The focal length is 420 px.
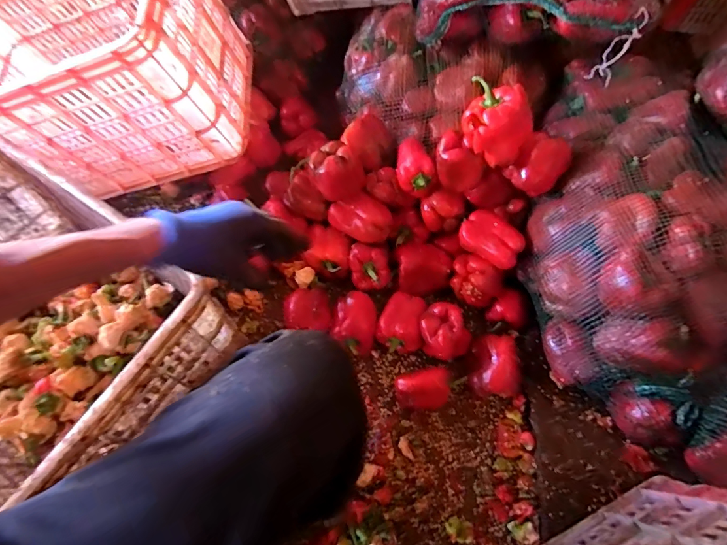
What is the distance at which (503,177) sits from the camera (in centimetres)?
76.4

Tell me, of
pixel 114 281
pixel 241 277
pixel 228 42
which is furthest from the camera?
pixel 228 42

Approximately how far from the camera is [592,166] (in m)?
0.694

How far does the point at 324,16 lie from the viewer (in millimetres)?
1051

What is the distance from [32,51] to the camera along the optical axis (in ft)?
3.133

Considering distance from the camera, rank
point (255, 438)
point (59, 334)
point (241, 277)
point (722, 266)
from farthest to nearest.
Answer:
point (59, 334) > point (722, 266) > point (241, 277) > point (255, 438)

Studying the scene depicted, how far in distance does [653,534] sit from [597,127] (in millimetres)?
634

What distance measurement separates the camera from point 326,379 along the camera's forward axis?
319mm

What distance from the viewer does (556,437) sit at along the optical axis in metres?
0.708

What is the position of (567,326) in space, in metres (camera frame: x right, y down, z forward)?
(0.336, 0.089, 0.691)

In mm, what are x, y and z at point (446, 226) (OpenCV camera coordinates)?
(163, -90, 821)

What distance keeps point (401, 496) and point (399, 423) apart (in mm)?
115

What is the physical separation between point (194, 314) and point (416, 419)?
0.438 metres

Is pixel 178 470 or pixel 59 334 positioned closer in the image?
pixel 178 470

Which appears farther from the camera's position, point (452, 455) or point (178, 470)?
point (452, 455)

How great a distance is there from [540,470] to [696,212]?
468mm

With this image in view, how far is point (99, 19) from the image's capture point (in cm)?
91.4

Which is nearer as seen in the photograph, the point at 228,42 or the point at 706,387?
the point at 706,387

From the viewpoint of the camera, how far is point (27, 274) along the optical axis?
13.67 inches

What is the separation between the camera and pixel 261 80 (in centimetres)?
105.8

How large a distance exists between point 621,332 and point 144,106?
828 millimetres

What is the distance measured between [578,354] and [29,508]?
2.320 ft

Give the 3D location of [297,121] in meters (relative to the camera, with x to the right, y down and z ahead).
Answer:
(-0.155, -0.358, 0.991)
